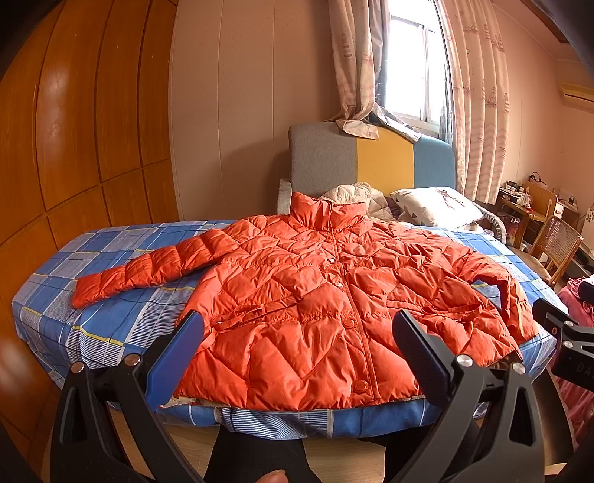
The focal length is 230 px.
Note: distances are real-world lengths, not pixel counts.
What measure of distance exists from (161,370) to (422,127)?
185.6 centimetres

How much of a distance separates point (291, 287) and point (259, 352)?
0.136m

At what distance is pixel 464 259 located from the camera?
1.383ft

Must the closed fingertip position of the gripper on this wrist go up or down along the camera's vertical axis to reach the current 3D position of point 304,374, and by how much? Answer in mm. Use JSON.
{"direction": "down", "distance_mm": 102}

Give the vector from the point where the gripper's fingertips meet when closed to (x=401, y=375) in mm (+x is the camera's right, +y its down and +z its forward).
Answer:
(116, 105, 72)

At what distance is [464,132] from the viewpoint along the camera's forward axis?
1.085m

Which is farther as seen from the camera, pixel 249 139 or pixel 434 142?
pixel 249 139

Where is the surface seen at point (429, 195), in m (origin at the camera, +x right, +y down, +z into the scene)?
(0.648, -0.251, 0.953)

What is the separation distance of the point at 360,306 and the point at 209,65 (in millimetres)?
1759

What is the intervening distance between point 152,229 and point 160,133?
42.80 inches

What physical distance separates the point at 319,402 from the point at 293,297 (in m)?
0.177

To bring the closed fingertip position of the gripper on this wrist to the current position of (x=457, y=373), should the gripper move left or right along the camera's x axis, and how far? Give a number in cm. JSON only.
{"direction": "right", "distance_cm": 5.8}

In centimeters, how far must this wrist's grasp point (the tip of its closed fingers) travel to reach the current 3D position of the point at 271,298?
22.3

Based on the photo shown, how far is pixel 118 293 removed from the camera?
368mm

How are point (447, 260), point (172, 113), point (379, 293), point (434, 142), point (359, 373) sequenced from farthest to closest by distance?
point (172, 113) → point (434, 142) → point (447, 260) → point (379, 293) → point (359, 373)

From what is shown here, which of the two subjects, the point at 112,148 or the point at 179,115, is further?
the point at 179,115

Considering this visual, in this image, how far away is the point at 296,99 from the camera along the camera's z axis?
4.192ft

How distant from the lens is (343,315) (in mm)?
304

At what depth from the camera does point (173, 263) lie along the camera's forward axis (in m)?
0.429

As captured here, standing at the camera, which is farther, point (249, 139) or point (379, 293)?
point (249, 139)

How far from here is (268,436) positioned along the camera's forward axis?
0.700 ft

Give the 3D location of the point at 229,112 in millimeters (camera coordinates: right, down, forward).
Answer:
(-451, -934, 1331)

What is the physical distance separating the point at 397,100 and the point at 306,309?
1662 mm

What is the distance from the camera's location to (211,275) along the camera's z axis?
1.196ft

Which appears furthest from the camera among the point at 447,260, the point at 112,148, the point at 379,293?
the point at 112,148

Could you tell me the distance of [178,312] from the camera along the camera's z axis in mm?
344

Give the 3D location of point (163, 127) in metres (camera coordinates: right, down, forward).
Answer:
(-0.956, -0.865, 1.284)
